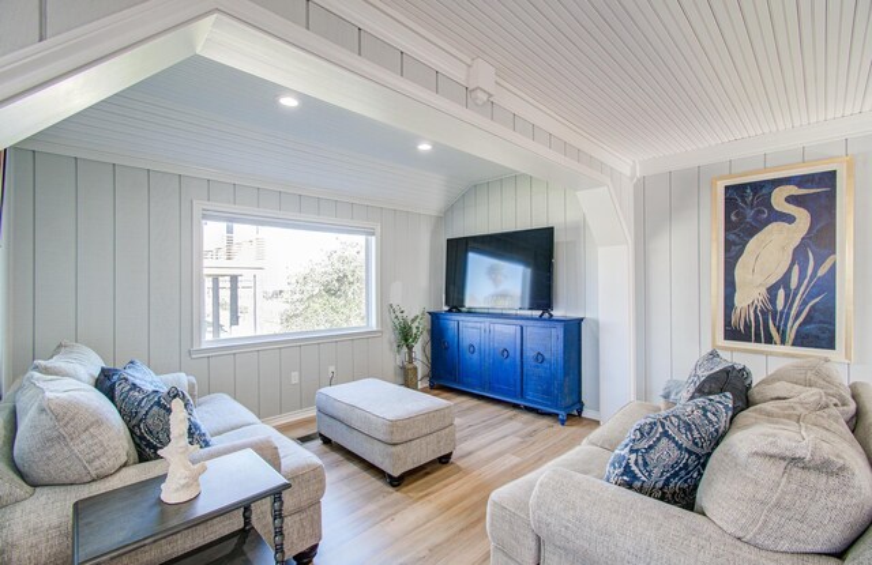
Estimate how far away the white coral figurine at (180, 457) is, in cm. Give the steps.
Opposite edges: (178, 397), (181, 503)
Actual size ≈ 33.0 cm
Size in the image = √((181 − 178)² + (503 − 397)²) = 106 px
Focal length ≈ 390 px
Depth = focal length × actual size ÷ size in the image = 390 × 33.0 ÷ 106 = 121.4 cm
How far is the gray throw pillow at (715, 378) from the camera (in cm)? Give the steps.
Opposite edges: (688, 375), (751, 388)
Actual size ≈ 27.2 cm
Size in the image = √((751 − 688)² + (388 − 375)²) = 64 px
Depth = focal length × actual size ÷ size in the image = 390 × 27.2 ÷ 64 = 165.8 cm
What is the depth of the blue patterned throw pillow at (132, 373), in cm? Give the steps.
Opposite edges: (96, 388), (155, 374)
Actual size ≈ 28.2 cm
Size in the image = √((155 − 96)² + (388 − 374)²) = 61 px
Depth = focal length × actual size ÷ size in the image = 390 × 28.2 ÷ 61 = 180.3 cm
